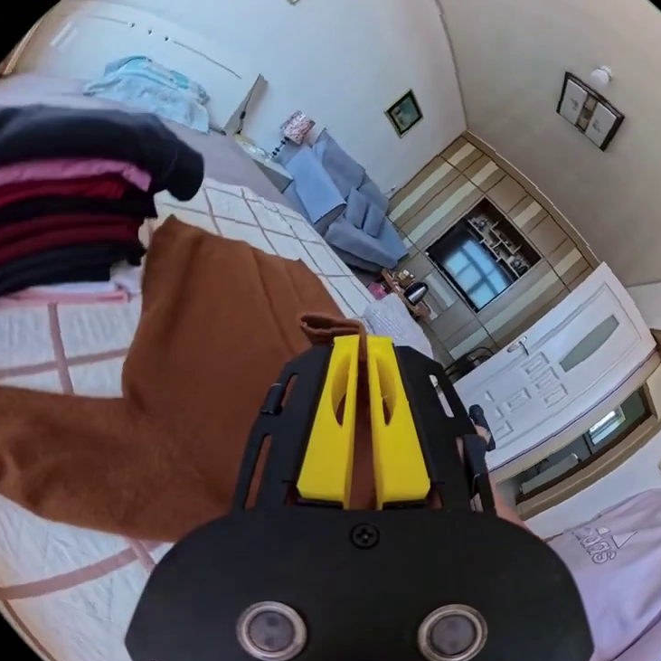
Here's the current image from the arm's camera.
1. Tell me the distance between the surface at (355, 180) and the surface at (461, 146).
approx. 8.2 feet
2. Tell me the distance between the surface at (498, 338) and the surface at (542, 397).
approx. 6.6 feet
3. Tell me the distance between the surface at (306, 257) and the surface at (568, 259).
approx. 14.3 feet
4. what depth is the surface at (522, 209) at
approx. 10.5 feet
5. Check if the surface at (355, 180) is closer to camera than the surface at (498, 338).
yes
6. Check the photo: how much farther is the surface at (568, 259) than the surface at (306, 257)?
approx. 6.2 feet
